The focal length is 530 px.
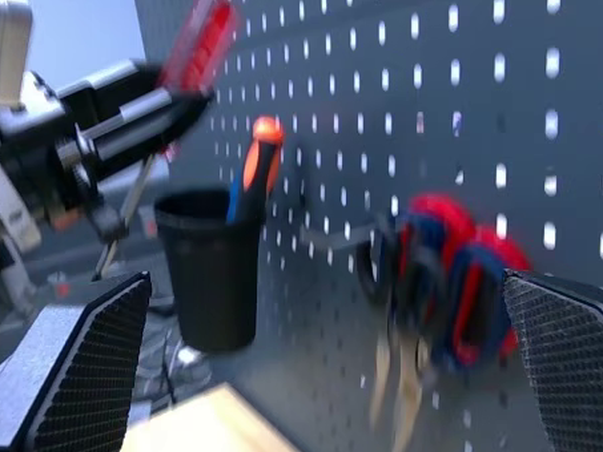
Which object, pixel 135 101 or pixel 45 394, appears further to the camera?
pixel 135 101

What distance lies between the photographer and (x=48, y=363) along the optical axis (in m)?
0.066

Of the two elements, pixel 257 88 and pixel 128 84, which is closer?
pixel 128 84

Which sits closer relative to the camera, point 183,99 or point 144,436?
point 183,99

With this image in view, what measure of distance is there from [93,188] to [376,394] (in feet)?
0.812

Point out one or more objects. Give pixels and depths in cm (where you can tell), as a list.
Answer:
- orange screwdriver (258,152): 33.4 cm
- black cup (206,265)

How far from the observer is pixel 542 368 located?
0.313 ft

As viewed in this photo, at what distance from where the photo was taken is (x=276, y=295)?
0.473 meters

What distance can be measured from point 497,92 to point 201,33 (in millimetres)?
140

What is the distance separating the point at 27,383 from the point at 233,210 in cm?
28.6

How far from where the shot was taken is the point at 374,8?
0.282 m

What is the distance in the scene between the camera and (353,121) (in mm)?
319

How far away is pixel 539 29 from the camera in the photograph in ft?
0.692

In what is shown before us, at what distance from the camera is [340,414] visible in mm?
428

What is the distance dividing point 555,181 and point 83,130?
0.212 m

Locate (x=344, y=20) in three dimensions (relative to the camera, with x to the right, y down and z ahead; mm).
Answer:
(24, -119, 304)

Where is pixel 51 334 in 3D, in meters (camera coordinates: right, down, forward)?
(-0.035, 0.015, 0.071)

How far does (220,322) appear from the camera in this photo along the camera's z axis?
0.375m
